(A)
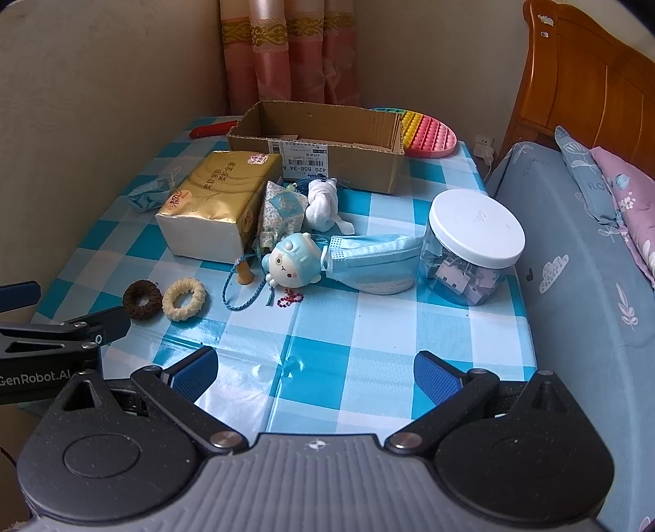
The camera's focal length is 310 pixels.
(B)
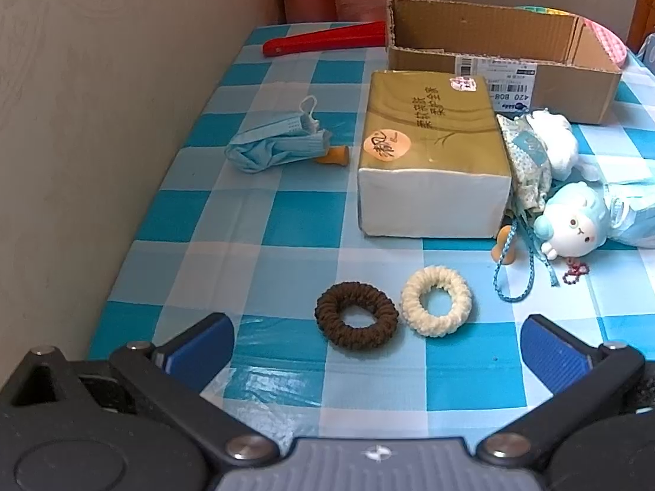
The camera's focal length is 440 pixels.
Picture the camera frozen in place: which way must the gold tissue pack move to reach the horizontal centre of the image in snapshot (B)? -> left
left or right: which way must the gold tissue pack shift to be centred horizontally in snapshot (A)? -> right
